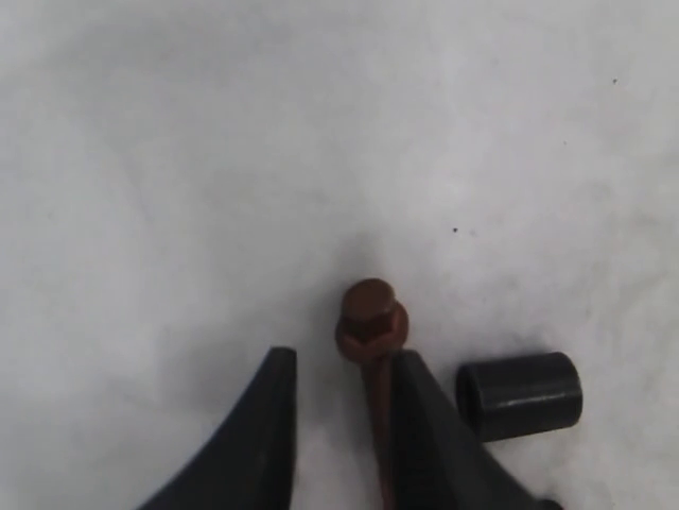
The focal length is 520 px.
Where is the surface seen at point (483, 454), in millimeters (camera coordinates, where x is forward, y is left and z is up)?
(83, -22, -35)

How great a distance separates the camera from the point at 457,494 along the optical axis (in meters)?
0.073

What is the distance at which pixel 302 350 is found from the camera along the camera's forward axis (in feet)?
0.453

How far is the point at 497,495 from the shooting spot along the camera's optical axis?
73 millimetres

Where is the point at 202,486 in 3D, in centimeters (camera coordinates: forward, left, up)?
(7.3, 1.9, -3.5)

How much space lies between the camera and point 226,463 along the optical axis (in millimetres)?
78

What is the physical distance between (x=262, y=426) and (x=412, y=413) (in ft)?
0.088

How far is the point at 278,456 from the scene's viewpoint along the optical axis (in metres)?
0.091

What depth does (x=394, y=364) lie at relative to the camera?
0.111 meters

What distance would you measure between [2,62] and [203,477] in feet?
0.328

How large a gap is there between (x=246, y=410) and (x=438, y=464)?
0.109 feet

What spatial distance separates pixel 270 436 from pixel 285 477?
0.023 m

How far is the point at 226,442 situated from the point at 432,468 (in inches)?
1.26

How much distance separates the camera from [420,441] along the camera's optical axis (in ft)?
0.287

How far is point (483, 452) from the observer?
8.3cm

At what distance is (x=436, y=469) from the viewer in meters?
0.079

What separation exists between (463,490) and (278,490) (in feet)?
0.116

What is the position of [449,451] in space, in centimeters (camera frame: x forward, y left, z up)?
(8.2, -1.7, -3.4)
